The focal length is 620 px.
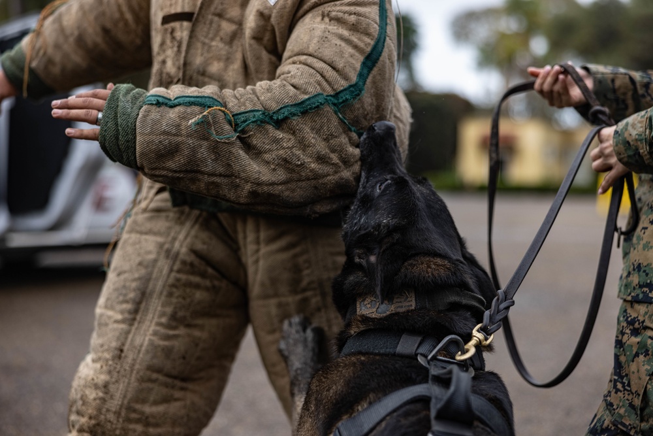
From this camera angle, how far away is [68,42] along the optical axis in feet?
8.14

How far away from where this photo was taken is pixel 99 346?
6.95 feet

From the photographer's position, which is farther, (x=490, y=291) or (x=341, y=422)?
(x=490, y=291)

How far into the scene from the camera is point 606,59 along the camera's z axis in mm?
39031

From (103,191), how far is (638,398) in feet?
18.6

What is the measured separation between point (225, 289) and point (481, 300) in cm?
92

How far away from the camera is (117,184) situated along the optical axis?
21.0ft

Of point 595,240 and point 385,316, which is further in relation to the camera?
point 595,240

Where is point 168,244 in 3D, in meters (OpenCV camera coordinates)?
(-0.56, 0.10, 2.19)

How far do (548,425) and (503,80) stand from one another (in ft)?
159

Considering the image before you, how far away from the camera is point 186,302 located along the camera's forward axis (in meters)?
2.18

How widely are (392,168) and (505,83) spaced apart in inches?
1939

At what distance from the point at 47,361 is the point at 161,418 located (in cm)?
302

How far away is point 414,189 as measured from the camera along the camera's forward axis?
1981 millimetres

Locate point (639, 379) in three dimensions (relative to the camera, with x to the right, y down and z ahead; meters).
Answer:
(0.91, 0.47, 1.79)

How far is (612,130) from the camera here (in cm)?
203

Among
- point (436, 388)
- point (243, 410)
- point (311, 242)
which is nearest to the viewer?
point (436, 388)

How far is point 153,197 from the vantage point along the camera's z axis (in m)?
2.29

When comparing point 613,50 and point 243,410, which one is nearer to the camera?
point 243,410

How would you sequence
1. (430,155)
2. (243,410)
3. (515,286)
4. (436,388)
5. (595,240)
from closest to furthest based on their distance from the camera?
1. (436,388)
2. (515,286)
3. (243,410)
4. (595,240)
5. (430,155)

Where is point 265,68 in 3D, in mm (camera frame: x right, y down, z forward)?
(-204, -500, 2059)

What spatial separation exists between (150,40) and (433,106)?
32479 mm

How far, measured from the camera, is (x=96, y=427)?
2064 millimetres
